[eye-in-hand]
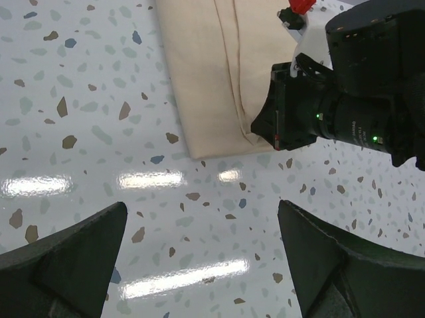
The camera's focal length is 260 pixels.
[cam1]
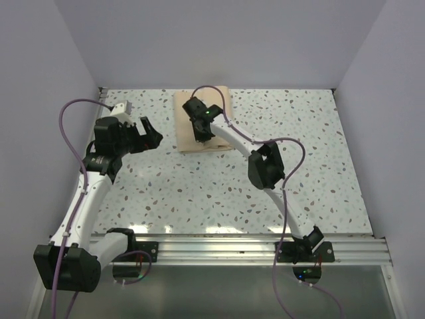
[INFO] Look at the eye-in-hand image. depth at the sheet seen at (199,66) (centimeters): 37.1
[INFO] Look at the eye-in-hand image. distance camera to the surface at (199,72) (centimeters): 37.0
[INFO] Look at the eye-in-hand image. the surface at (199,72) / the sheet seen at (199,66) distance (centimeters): 0.8
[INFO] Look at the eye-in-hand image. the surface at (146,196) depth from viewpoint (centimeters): 34.2
